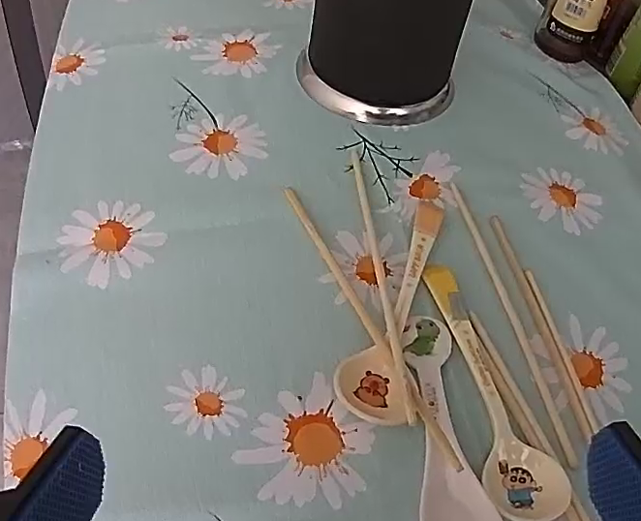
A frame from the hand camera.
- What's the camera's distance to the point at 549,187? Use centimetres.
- 39.0 centimetres
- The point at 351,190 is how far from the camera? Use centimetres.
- 36.8 centimetres
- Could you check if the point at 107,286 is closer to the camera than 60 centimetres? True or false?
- true
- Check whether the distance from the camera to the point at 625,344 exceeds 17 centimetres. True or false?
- true
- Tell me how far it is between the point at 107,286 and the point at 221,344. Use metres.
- 0.072 metres
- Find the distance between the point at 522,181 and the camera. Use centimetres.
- 39.1 centimetres
